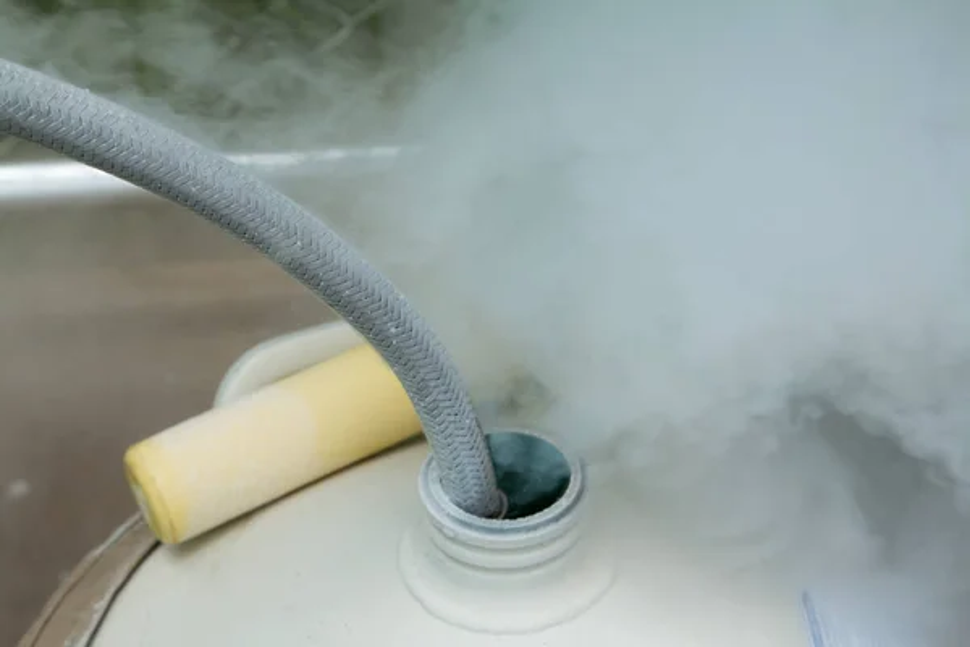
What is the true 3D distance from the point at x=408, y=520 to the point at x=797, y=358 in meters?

About 0.155 m

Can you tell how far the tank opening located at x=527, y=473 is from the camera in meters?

About 0.562 m

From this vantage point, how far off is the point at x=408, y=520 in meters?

About 0.573 m

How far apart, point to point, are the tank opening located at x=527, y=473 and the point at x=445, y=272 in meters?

About 0.102 m

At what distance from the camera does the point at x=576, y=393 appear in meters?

About 0.581 m

